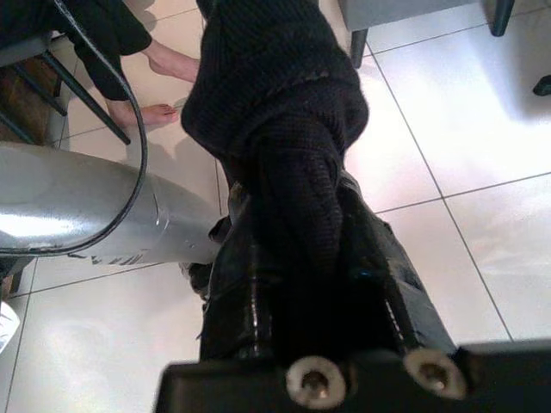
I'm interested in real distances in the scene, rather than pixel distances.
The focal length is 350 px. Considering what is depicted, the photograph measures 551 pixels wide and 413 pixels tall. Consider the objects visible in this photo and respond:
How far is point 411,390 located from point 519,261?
0.869 metres

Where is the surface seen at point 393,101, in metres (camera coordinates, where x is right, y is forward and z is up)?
(0.342, 1.002, 0.298)

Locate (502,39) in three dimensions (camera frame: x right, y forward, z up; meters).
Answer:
(0.675, 1.020, 0.489)

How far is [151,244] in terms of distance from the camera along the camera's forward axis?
12.75 inches

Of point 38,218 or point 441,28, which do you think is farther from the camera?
point 441,28

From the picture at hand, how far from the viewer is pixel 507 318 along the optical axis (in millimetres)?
708

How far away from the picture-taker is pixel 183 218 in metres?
0.345

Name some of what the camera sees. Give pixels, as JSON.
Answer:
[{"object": "black knit garment", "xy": [280, 113]}]

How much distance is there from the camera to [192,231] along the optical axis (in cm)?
36.2

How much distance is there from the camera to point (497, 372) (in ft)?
0.191

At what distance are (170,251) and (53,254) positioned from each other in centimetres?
11.7

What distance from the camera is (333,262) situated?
0.063 m

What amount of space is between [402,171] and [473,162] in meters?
0.175

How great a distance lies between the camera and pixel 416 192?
0.868 m

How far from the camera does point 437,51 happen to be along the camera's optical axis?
3.452 ft

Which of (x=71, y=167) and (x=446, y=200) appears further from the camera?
(x=446, y=200)

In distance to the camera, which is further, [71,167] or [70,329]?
[70,329]
